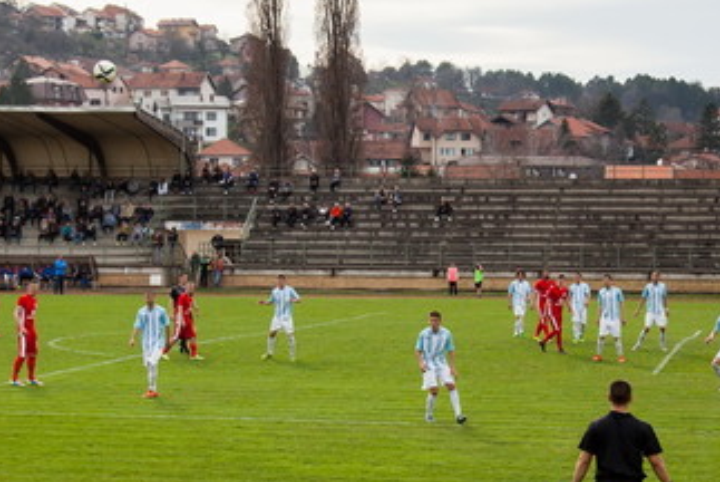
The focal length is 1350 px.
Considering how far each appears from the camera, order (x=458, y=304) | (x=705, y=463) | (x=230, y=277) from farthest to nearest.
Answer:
(x=230, y=277), (x=458, y=304), (x=705, y=463)

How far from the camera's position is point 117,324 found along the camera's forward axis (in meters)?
40.3

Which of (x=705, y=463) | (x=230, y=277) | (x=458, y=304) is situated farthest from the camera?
(x=230, y=277)

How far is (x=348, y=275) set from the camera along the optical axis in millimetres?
61264

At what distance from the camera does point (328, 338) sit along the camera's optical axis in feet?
118

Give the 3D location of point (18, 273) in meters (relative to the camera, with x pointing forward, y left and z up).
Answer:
(59.53, 15.04, -1.42)

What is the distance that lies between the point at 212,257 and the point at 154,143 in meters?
11.2

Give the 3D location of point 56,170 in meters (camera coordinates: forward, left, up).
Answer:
(72.47, 16.30, 3.78)

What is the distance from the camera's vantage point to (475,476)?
16.7 m

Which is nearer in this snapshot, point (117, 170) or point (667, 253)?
point (667, 253)

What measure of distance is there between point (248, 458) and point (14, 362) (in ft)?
38.0

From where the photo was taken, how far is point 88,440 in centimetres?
1927

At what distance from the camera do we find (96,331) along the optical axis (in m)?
37.9

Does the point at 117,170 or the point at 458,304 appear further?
the point at 117,170

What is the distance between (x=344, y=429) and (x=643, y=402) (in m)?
6.25

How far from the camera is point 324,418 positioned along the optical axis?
2136 cm

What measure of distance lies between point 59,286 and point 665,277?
86.4ft

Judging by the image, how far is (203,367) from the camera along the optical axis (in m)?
28.8

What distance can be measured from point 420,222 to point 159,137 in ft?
47.6

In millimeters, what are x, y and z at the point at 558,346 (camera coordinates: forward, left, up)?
(33560, -4938, -2634)

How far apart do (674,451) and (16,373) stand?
12841 mm

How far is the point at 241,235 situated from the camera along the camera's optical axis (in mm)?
65228
